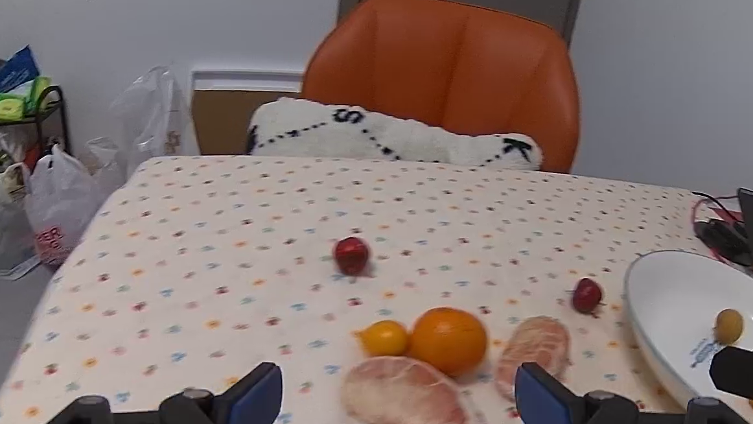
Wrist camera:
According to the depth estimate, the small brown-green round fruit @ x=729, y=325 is 31cm from the camera.
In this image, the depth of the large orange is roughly 26cm.
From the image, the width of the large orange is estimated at 4cm.
